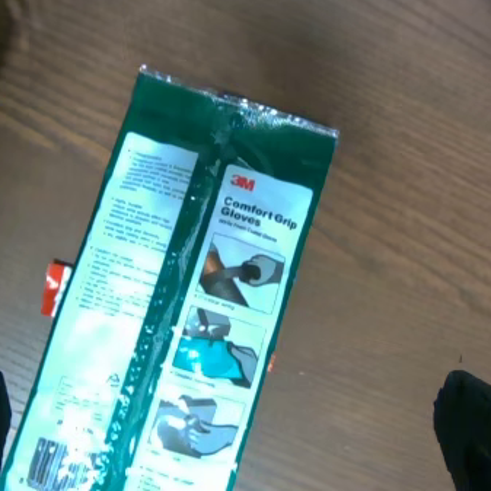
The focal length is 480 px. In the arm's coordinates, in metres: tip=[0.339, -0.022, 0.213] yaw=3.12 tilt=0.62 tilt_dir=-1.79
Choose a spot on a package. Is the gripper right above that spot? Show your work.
Package: at (139, 413)
Where the gripper would land: (169, 333)
Offset right in the picture ~ -0.017 m
Offset up in the picture ~ -0.047 m
Picture right, in the arm's axes = (cos(yaw), sin(yaw)) = (cos(3.12), sin(3.12)) = (-1.000, 0.022)
Picture up, in the arm's axes = (-sin(yaw), cos(yaw)) = (-0.022, -1.000)
Move = offset right * picture right + offset up * picture up = -0.017 * (-1.000, 0.022) + (-0.047) * (-0.022, -1.000) = (0.018, 0.047) m
Target = tip + move = (0.339, -0.022) + (0.018, 0.047) = (0.357, 0.025) m
Distance to move = sqrt(0.018**2 + 0.047**2) = 0.050 m
Lined up (within 0.02 m)? 0.050 >= 0.02, so no
